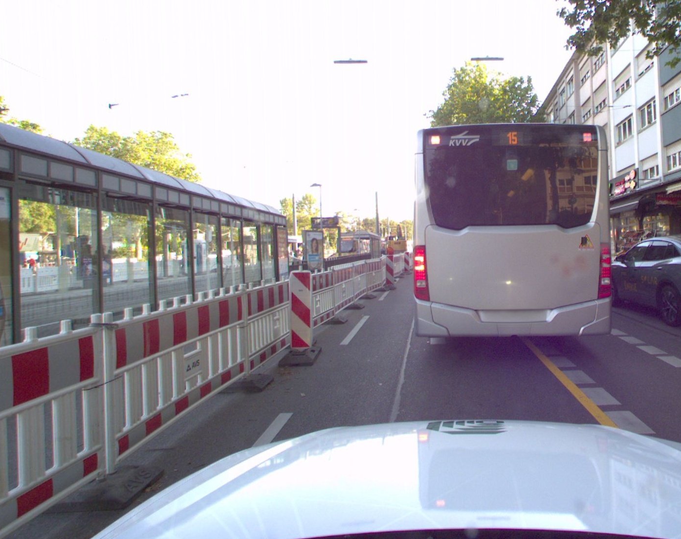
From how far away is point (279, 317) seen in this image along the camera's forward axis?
6914 millimetres

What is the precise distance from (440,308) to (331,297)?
4097 millimetres

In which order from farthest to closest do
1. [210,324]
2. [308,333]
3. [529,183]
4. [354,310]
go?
[354,310], [308,333], [529,183], [210,324]

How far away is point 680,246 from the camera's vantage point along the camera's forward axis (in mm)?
7122

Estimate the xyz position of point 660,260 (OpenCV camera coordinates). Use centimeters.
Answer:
(587, -13, 763)

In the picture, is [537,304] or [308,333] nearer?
[537,304]

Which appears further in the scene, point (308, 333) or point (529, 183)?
point (308, 333)

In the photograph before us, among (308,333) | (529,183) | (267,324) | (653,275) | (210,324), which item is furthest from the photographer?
(653,275)

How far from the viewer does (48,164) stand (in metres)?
6.82

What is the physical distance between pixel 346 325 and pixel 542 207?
16.2 feet

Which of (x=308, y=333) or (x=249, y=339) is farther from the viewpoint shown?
(x=308, y=333)

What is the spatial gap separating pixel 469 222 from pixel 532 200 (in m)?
0.84

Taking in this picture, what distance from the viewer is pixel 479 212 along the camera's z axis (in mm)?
5614

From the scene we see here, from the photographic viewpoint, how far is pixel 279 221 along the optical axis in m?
16.4

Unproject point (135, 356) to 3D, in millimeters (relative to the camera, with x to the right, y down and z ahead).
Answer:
(-1335, 579, 3779)

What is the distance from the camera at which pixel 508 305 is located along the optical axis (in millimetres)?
5586

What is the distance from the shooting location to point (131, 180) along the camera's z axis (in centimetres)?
851

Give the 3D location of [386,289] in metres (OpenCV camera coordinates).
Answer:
(1.74, 0.67, 16.72)

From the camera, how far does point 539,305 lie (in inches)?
217

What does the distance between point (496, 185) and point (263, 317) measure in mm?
3272

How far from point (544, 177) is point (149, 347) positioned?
174 inches

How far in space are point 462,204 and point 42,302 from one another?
13.4 feet

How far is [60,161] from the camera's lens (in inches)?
275
